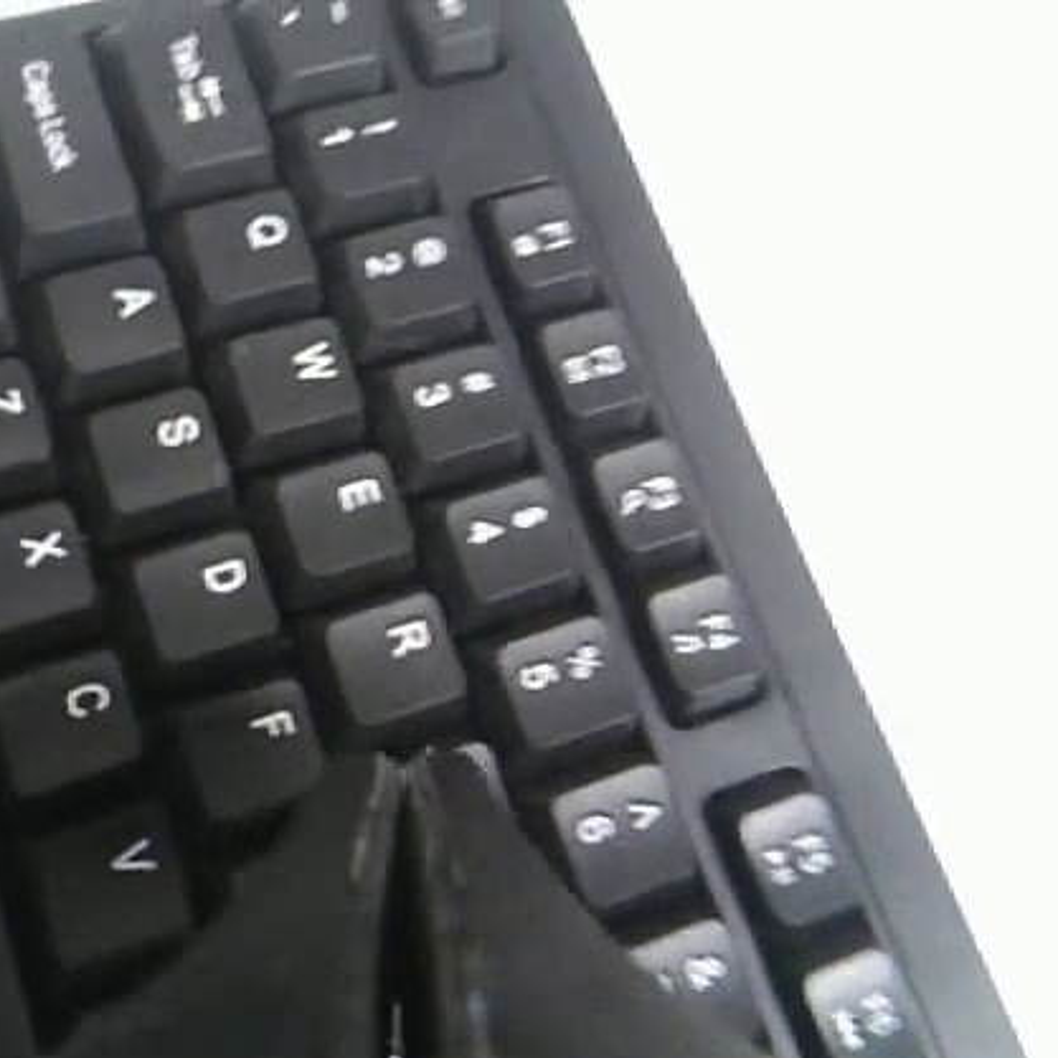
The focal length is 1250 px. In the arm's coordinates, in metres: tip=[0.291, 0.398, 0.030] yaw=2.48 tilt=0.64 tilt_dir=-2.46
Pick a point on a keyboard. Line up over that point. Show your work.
Keyboard: at (123, 412)
Going straight down, the gripper lands at: (364, 905)
Offset right in the image ~ -0.031 m
Offset up in the image ~ 0.057 m
Image right, in the arm's axes = (cos(yaw), sin(yaw)) = (cos(2.48), sin(2.48)) = (-0.789, 0.614)
Image up, in the arm's axes = (-sin(yaw), cos(yaw)) = (-0.614, -0.789)
Move = offset right * image right + offset up * image up = -0.031 * (-0.789, 0.614) + 0.057 * (-0.614, -0.789) = (-0.011, -0.064) m
New position = tip + move = (0.291, 0.398) + (-0.011, -0.064) = (0.280, 0.334) m
Length of the move = sqrt((-0.011)**2 + (-0.064)**2) = 0.065 m
Already lined up (within 0.02 m)? 0.065 >= 0.02, so no
